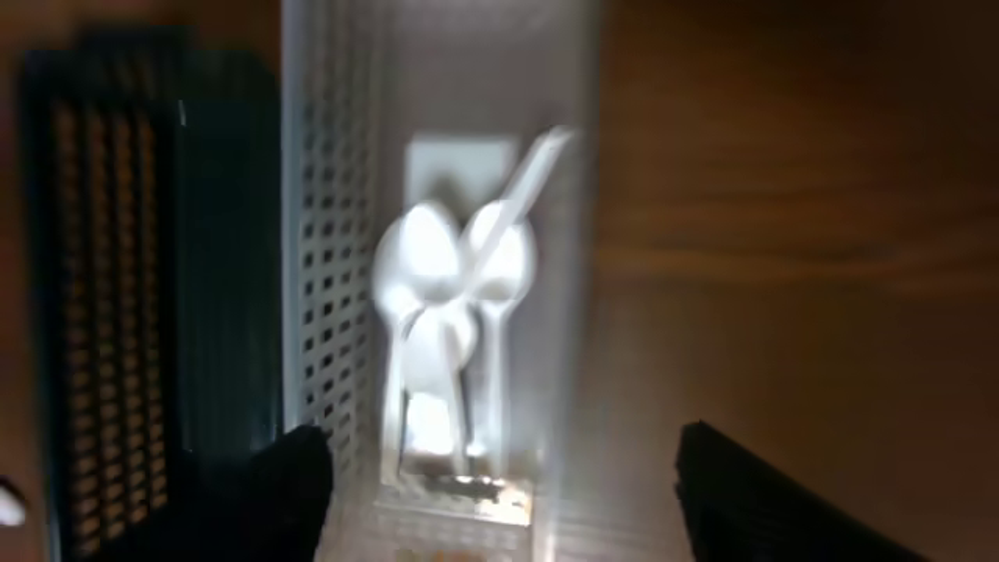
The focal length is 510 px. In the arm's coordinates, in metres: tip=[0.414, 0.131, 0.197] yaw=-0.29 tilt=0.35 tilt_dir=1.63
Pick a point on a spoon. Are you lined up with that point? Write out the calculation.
Spoon: pixel (501, 288)
Spot straight below the gripper: (539, 301)
Error right in the picture ≈ -0.021 m
Error up in the picture ≈ 0.010 m
Picture right, in the arm's axes = (cos(yaw), sin(yaw)) = (cos(-0.29), sin(-0.29)) = (0.958, -0.286)
Picture up, in the arm's axes = (-sin(yaw), cos(yaw)) = (0.286, 0.958)
Move = error right * picture right + error up * picture up = -0.021 * (0.958, -0.286) + 0.010 * (0.286, 0.958) = (-0.017, 0.016) m
New position = tip + move = (0.414, 0.131) + (-0.017, 0.016) = (0.397, 0.147) m
Distance to move = sqrt((-0.017)^2 + 0.016^2) = 0.023 m
Lined up (within 0.02 m)? 0.023 >= 0.02, so no
